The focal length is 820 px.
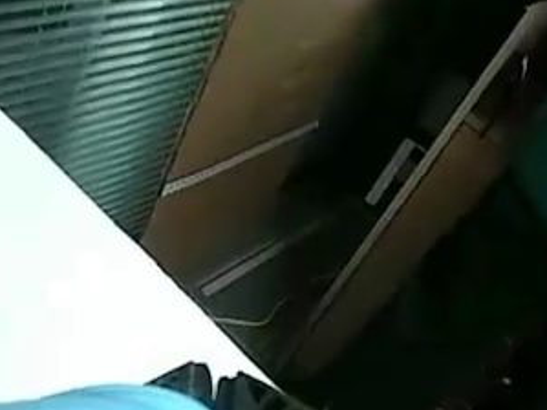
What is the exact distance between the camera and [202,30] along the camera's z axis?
1.025 meters

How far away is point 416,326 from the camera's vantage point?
3.277ft

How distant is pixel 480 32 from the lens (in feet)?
4.967

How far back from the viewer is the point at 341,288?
1214 millimetres

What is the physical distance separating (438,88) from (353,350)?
0.686m

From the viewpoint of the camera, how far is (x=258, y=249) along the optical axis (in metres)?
1.640

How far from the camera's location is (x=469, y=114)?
1010 millimetres

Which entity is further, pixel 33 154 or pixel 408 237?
pixel 408 237

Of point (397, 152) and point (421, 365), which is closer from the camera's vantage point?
point (421, 365)

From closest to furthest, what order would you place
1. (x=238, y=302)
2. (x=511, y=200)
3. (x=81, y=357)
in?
(x=81, y=357)
(x=511, y=200)
(x=238, y=302)

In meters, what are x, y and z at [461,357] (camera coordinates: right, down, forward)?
(0.223, 0.181, 0.967)

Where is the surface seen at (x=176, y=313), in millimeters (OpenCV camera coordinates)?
(-58, 65, 490)

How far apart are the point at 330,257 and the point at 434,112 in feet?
1.153

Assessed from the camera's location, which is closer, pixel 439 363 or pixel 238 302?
pixel 439 363

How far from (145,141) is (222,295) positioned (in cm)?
50.7

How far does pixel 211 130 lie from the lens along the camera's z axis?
1.205m

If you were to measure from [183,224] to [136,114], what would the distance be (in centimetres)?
34.0

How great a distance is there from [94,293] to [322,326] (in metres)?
0.819

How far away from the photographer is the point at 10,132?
54.3cm

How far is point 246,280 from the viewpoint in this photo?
5.202 feet

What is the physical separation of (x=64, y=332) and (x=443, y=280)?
598 mm

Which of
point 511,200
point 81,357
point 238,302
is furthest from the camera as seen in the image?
point 238,302

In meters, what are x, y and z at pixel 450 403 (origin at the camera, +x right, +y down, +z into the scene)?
(0.222, 0.249, 1.021)
